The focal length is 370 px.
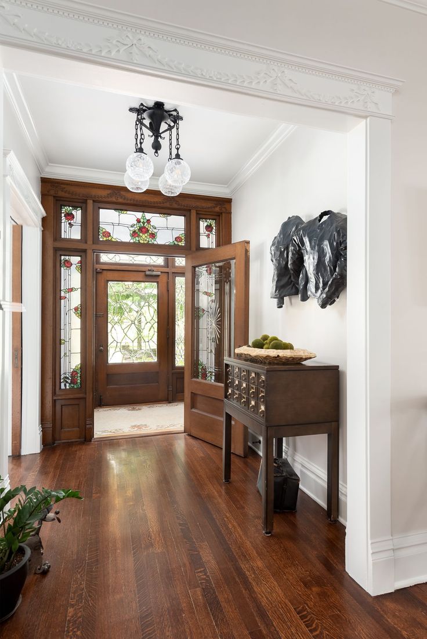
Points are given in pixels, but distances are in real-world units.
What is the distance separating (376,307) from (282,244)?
120 cm

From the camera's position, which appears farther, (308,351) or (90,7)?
(308,351)

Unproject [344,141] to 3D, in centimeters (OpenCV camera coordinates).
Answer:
(86, -116, 244)

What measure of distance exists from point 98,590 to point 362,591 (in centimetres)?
124

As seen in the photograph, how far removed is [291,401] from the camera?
2.30 meters

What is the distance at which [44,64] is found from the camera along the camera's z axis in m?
1.51

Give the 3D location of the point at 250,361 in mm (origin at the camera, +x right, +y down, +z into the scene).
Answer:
(262, 294, 2617)

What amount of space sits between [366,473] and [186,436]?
2619mm

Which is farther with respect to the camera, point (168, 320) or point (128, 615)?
point (168, 320)

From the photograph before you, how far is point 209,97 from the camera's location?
1.70 m

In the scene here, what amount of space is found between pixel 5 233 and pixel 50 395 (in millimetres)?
2128

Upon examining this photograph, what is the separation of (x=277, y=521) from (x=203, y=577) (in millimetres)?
713

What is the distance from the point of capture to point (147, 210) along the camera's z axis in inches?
168

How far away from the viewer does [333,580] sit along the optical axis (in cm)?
184

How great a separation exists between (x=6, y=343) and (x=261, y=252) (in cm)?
233

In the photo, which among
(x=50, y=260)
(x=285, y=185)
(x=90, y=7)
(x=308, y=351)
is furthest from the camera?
(x=50, y=260)

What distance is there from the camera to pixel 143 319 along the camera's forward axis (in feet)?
19.5

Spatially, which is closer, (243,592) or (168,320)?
(243,592)

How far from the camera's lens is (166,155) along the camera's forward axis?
142 inches

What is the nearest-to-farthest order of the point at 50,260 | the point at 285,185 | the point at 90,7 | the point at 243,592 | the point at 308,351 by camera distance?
the point at 90,7, the point at 243,592, the point at 308,351, the point at 285,185, the point at 50,260

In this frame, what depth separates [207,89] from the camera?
1.64 meters

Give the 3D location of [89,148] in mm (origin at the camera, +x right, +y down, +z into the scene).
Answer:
(-1176, -1615, 3535)

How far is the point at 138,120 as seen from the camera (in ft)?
9.49
